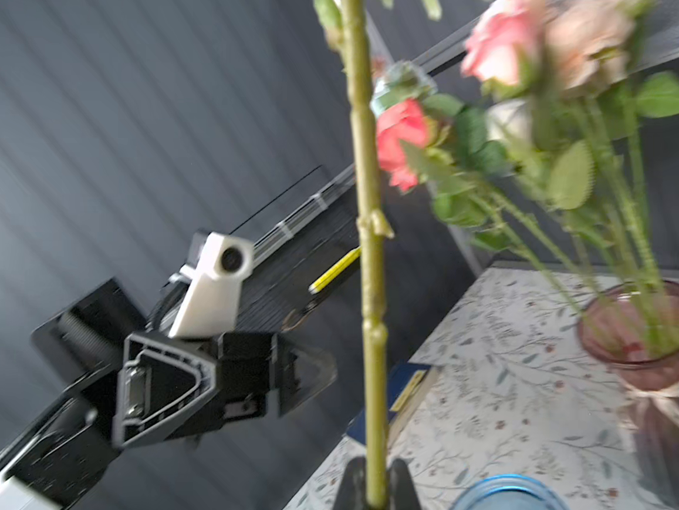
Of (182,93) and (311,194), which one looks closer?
(182,93)

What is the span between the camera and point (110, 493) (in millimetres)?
695

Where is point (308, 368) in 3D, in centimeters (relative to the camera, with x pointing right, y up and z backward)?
(-2.5, -9.3, -35.0)

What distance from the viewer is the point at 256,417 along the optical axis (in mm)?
343

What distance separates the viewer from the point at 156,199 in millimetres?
704

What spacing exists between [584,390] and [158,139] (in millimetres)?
766

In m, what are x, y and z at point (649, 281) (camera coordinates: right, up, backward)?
(0.274, -0.022, -0.321)

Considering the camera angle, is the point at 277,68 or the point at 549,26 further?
the point at 277,68

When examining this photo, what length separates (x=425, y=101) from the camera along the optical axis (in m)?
0.40

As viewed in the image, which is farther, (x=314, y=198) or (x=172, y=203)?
(x=314, y=198)

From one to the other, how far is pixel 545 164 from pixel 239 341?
0.29 metres

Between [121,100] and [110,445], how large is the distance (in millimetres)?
530

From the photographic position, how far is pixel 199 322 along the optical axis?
327mm

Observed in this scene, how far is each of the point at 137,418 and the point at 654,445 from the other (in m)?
0.42

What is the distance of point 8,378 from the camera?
0.63 meters

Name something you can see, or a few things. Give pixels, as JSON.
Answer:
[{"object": "stem", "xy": [368, 254]}]

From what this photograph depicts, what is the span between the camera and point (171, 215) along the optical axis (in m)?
0.71

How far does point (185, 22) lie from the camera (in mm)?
711
